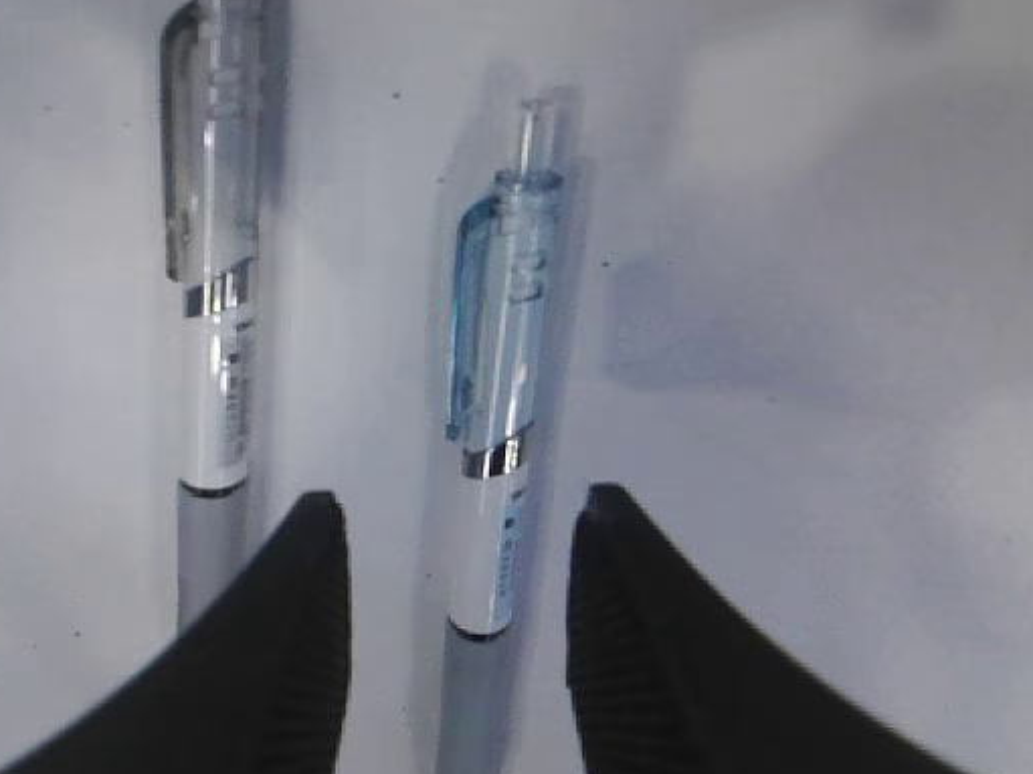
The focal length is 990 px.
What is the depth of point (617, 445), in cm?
17.5
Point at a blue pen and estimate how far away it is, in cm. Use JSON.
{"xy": [508, 227], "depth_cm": 15.4}
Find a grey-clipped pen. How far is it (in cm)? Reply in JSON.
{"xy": [211, 43], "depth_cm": 14.5}
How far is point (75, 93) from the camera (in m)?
0.158
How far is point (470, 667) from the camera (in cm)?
18.5
